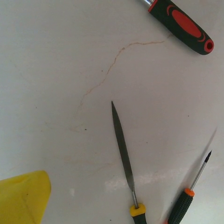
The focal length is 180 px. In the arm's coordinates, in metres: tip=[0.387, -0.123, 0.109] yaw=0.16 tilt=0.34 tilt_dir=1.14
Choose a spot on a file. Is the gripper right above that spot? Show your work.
File: pixel (122, 144)
Spot straight below the gripper: (123, 133)
Error right in the picture ≈ -0.002 m
Error up in the picture ≈ -0.012 m
Picture right, in the arm's axes = (cos(yaw), sin(yaw)) = (cos(0.16), sin(0.16)) = (0.987, 0.159)
Picture up, in the arm's axes = (-sin(yaw), cos(yaw)) = (-0.159, 0.987)
Move = error right × picture right + error up × picture up = -0.002 × (0.987, 0.159) + (-0.012) × (-0.159, 0.987) = (0.000, -0.012) m
Goal = tip + move = (0.387, -0.123) + (0.000, -0.012) = (0.387, -0.135) m
Length of the move = √(0.000² + (-0.012)²) = 0.012 m
Lined up (within 0.02 m)? 0.012 < 0.02, so yes
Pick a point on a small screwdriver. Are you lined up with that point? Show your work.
Small screwdriver: pixel (187, 203)
Spot straight below the gripper: (123, 133)
Error right in the picture ≈ 0.066 m
Error up in the picture ≈ -0.081 m
Picture right, in the arm's axes = (cos(yaw), sin(yaw)) = (cos(0.16), sin(0.16)) = (0.987, 0.159)
Picture up, in the arm's axes = (-sin(yaw), cos(yaw)) = (-0.159, 0.987)
Move = error right × picture right + error up × picture up = 0.066 × (0.987, 0.159) + (-0.081) × (-0.159, 0.987) = (0.078, -0.069) m
Goal = tip + move = (0.387, -0.123) + (0.078, -0.069) = (0.465, -0.192) m
Length of the move = √(0.078² + (-0.069)²) = 0.104 m
Lined up (within 0.02 m)? 0.104 ≥ 0.02, so no
